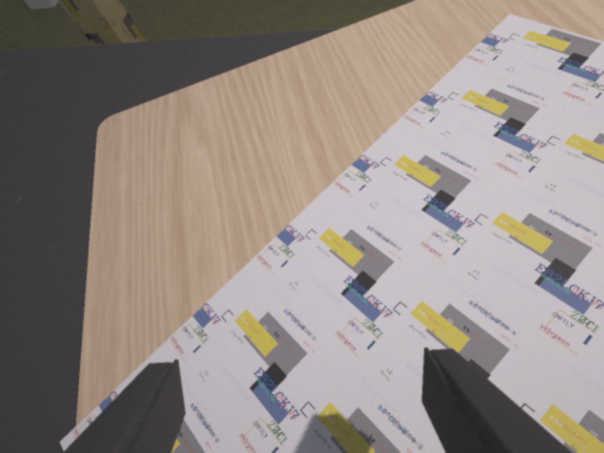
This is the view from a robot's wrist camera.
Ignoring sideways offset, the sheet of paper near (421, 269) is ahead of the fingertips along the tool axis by 5.0 cm.
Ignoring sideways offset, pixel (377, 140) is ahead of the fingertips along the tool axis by 10.1 cm.
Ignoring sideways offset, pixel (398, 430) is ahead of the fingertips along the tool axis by 1.3 cm.
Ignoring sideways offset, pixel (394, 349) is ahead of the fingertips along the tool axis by 3.1 cm.
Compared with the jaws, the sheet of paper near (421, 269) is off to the right.
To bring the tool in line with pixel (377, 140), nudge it right.
